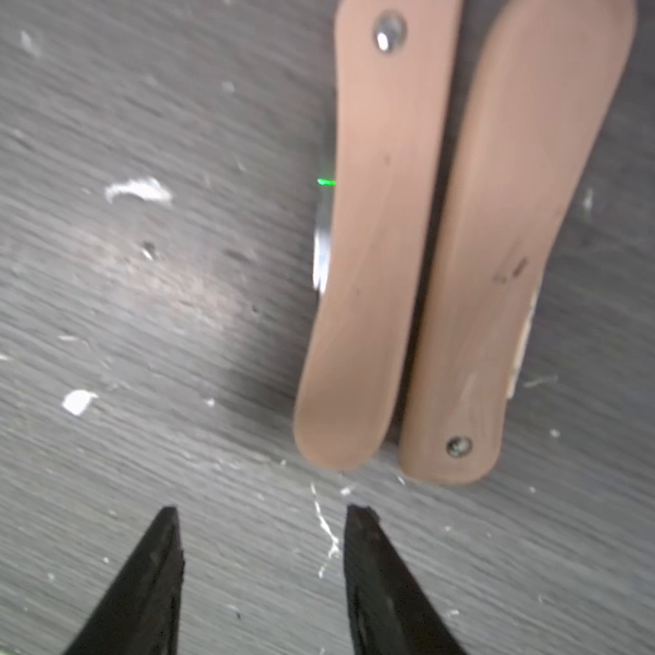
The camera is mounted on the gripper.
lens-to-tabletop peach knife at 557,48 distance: 0.073 meters.
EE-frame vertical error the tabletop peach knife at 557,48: 0.089 meters up.
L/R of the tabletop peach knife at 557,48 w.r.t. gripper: Right.
